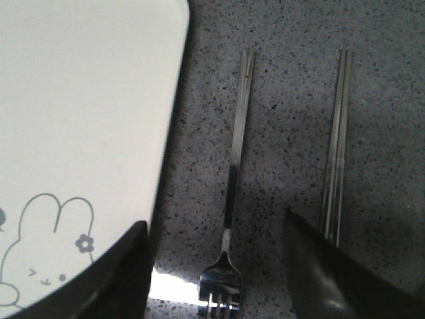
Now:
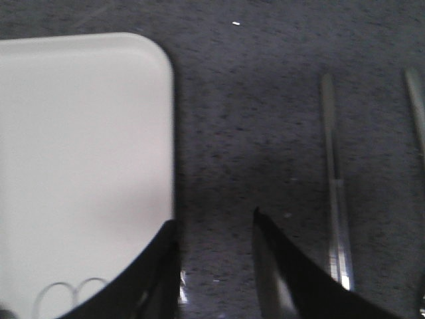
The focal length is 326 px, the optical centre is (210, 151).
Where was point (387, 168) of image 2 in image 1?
[397, 159]
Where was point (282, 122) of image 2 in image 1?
[294, 90]
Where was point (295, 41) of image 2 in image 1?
[327, 13]
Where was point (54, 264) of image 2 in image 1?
[41, 175]
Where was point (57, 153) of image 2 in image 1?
[70, 75]
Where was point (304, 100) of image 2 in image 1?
[322, 72]
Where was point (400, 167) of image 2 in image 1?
[412, 162]
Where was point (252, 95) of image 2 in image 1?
[269, 57]
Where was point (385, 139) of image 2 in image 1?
[401, 129]
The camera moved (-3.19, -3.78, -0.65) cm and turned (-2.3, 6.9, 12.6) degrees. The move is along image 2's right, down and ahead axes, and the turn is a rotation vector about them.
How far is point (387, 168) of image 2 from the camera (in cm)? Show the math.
Same point in image 1: (397, 159)
Lens distortion: small
Without the rotation = (397, 159) rotated by (2.3, -6.9, -12.6) degrees = (345, 111)
Shift in y = 111 - 168 = -57 px
Pixels from centre = 111 - 151 = -40 px
Depth = (focal length · move down - pixels from centre · move ahead) / shift = (326 · (-3.78) - (-40) · (-0.65)) / (-57) = (-1232.28 - 26) / (-57) = -1258.28 / (-57) = 22.1 cm
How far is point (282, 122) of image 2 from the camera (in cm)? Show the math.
Same point in image 1: (294, 90)
Lens distortion: small
Without the rotation = (294, 90) rotated by (2.3, -6.9, -12.6) degrees = (238, 65)
Shift in y = 65 - 122 = -57 px
Pixels from centre = 65 - 151 = -86 px
Depth = (focal length · move down - pixels from centre · move ahead) / shift = (326 · (-3.78) - (-86) · (-0.65)) / (-57) = (-1232.28 - 55.9) / (-57) = -1288.18 / (-57) = 22.6 cm
